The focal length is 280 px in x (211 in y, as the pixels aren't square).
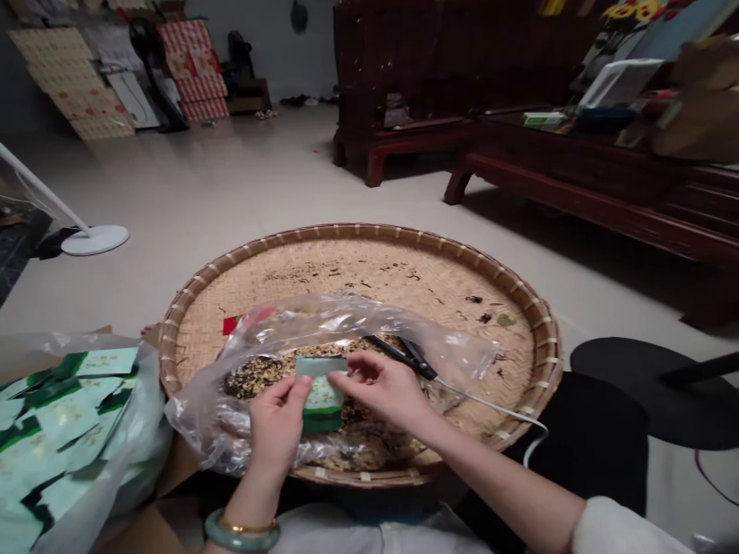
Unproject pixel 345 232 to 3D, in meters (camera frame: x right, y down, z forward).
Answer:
(-0.069, -0.150, 0.756)

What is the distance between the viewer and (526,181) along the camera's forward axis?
1502 mm

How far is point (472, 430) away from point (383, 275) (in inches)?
16.01

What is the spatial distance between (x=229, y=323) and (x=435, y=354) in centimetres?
39.9

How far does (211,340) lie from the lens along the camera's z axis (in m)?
0.511

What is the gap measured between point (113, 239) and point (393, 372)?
190.9 centimetres

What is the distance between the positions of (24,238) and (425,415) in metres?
2.295

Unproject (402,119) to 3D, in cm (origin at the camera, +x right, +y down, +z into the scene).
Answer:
(16.4, -121.9, 185.5)

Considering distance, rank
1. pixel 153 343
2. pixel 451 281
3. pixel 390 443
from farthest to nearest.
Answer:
pixel 451 281
pixel 153 343
pixel 390 443

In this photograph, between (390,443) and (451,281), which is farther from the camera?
(451,281)

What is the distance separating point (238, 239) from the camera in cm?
168.8

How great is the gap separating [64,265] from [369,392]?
1993 millimetres

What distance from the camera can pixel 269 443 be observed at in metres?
0.246

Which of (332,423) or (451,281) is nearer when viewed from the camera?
(332,423)

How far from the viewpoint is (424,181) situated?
2.158 meters

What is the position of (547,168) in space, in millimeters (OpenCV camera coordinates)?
(720, -594, 1429)

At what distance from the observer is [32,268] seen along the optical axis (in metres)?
1.216

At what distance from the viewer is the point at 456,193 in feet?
6.208

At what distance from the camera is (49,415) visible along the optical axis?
0.275 meters

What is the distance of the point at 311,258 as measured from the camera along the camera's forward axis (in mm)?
726

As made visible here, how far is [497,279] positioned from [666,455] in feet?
2.612

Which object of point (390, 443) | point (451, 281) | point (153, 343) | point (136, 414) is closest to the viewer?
point (136, 414)
